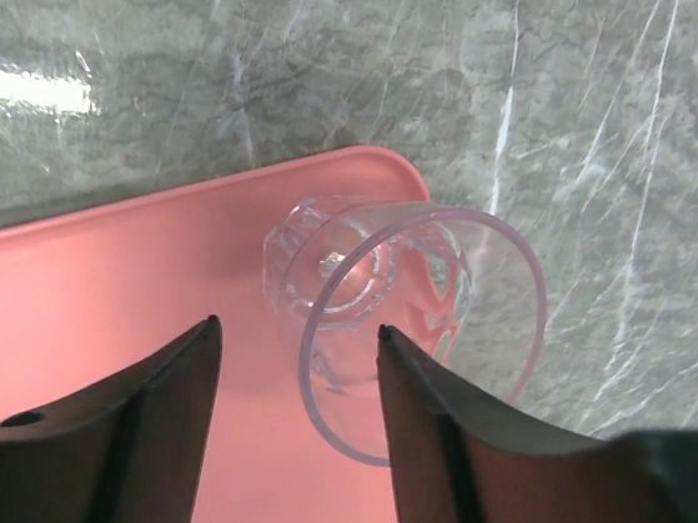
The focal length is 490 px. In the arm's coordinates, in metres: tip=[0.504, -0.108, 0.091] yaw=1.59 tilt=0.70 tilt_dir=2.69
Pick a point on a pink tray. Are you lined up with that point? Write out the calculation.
Pink tray: at (38, 308)
Where the gripper would land, going straight down: (248, 274)
Offset right in the image ≈ -0.083 m
Offset up in the image ≈ -0.007 m
Image right, in the arm's axes = (cos(yaw), sin(yaw)) = (cos(1.59), sin(1.59)) = (-0.019, 1.000)
Image up, in the arm's axes = (-sin(yaw), cos(yaw)) = (-1.000, -0.019)
Move = offset right × image right + offset up × image up = -0.083 × (-0.019, 1.000) + (-0.007) × (-1.000, -0.019) = (0.009, -0.083) m
Goal = tip + move = (0.504, -0.108) + (0.009, -0.083) = (0.513, -0.191) m
Length of the move = √(0.009² + (-0.083)²) = 0.083 m
Lined up (within 0.02 m)? 0.083 ≥ 0.02, so no
